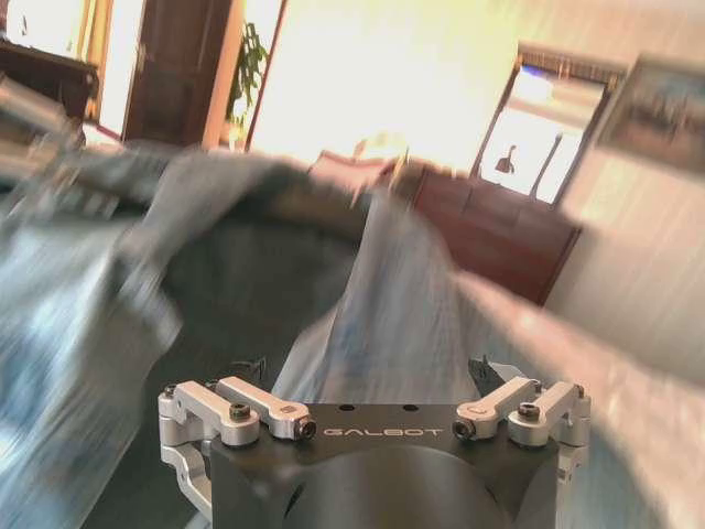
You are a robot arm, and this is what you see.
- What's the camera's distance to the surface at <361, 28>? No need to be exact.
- I'd estimate 12 ft.
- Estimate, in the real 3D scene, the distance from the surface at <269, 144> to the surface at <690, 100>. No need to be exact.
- I get 11 ft.
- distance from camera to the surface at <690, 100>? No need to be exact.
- About 9 ft from the camera.
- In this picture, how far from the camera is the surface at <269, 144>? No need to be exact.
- 14 ft from the camera.
